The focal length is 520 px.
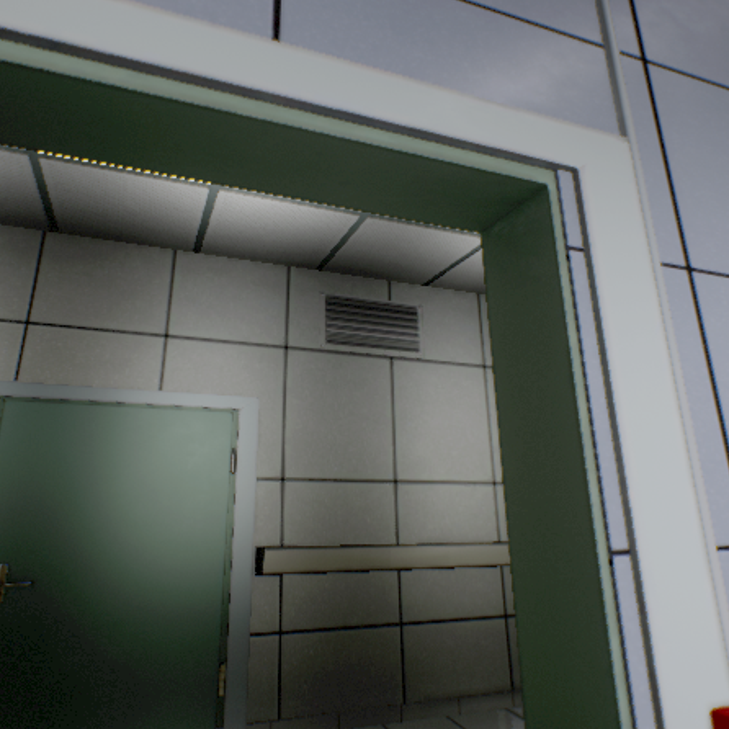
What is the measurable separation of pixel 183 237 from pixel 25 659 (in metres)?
2.82

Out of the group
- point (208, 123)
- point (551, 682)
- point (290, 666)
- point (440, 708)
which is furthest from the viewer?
point (440, 708)

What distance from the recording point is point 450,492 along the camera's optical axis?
4403mm

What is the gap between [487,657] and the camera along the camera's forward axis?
4.23 meters

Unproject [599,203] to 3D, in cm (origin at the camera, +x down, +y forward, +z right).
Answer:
(-29, 97, 42)

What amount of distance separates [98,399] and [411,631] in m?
2.80

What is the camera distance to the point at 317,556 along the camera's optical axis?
380 cm

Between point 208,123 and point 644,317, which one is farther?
point 644,317

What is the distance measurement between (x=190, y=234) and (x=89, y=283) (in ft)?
2.67

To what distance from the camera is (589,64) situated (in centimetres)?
108

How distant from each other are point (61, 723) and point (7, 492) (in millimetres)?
1366

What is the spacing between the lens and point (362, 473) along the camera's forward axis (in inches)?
162

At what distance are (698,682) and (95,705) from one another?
346 centimetres

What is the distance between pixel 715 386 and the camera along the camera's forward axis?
3.29ft

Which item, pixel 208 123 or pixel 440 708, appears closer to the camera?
pixel 208 123

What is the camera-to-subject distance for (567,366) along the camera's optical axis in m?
0.90

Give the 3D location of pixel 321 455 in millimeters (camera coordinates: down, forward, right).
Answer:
(679, 4016, -349)

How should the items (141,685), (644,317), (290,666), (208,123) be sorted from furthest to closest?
(290,666) → (141,685) → (644,317) → (208,123)

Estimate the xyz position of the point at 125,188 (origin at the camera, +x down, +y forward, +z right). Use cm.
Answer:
(-108, 301, -147)

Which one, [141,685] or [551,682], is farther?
[141,685]

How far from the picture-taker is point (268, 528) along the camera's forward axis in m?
3.74

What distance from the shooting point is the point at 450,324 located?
15.7 ft

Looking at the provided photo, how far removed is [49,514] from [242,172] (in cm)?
317
